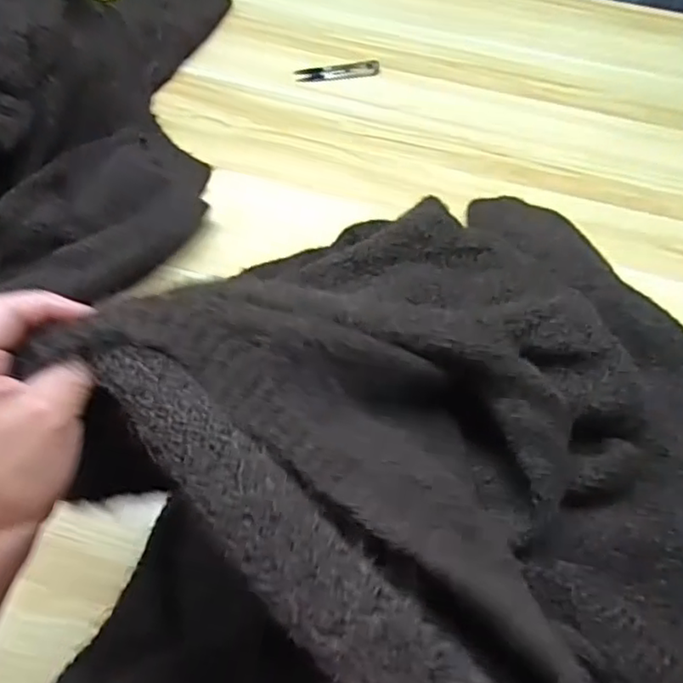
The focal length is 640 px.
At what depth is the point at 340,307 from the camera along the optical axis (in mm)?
401

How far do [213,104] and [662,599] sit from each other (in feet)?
2.156

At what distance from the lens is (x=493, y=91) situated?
77.8 cm

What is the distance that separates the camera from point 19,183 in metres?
0.610

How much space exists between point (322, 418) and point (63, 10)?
0.541 meters

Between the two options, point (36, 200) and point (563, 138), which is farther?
point (563, 138)

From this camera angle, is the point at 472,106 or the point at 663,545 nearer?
the point at 663,545

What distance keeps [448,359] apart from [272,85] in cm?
48.6

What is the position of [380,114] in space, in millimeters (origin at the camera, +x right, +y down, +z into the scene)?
(46, -268, 761)

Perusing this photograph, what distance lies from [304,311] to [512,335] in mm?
171

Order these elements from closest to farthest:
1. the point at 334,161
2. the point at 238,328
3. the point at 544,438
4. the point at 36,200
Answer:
the point at 238,328 → the point at 544,438 → the point at 36,200 → the point at 334,161

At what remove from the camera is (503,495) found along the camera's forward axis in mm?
469

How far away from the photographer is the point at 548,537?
46.1 cm

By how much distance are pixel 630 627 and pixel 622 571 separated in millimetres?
41

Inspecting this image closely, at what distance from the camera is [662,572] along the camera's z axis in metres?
0.471

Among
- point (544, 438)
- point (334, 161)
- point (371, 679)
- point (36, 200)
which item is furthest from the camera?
point (334, 161)

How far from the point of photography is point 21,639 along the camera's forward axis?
0.473 meters

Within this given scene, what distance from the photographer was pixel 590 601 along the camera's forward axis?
450mm

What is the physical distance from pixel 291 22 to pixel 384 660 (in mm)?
792

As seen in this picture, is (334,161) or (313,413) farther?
(334,161)

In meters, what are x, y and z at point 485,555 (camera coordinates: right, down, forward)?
(0.082, 0.121, 0.366)

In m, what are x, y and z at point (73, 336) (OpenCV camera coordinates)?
(-0.117, -0.002, 0.282)

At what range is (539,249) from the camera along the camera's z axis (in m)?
0.580
